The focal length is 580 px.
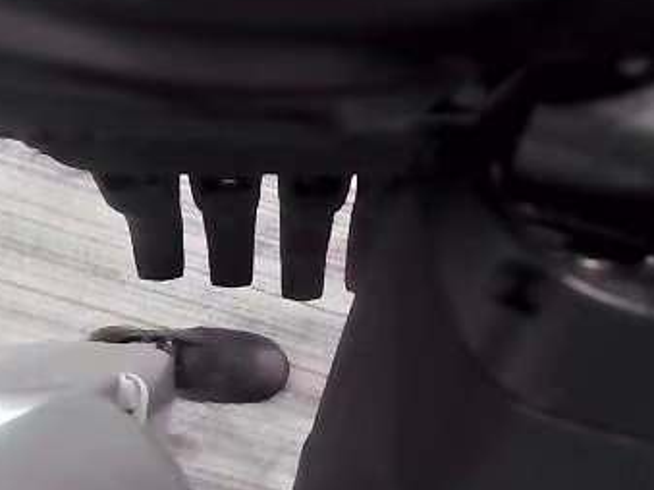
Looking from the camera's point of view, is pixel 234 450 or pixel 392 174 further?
pixel 234 450

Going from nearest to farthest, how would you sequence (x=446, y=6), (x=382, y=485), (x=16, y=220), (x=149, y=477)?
(x=446, y=6)
(x=382, y=485)
(x=149, y=477)
(x=16, y=220)

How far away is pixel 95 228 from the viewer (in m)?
0.574

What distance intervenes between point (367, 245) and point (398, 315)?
0.46 inches

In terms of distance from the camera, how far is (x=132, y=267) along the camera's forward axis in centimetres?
57.5

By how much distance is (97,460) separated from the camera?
18.7 cm

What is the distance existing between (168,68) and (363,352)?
0.038 metres

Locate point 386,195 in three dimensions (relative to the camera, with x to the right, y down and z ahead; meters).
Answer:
(0.006, -0.005, 0.063)

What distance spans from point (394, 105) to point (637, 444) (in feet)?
0.124

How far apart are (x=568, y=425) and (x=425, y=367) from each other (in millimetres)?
14

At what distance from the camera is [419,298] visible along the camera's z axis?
0.059 metres

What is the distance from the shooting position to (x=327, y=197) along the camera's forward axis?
12.3cm

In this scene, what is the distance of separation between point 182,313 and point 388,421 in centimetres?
54.3

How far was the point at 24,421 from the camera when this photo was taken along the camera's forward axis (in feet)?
0.682

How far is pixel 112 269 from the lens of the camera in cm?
57.2

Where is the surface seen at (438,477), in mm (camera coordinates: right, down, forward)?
(12, 24, 60)

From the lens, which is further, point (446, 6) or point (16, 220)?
point (16, 220)

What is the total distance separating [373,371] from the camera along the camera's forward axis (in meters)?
0.066

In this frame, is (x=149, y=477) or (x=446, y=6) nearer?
(x=446, y=6)

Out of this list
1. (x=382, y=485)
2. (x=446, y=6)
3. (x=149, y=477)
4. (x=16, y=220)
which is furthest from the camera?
(x=16, y=220)

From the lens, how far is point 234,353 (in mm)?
587

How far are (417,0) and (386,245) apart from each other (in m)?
0.026

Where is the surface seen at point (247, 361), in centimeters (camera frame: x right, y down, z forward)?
(-8.2, 12.2, 59.1)
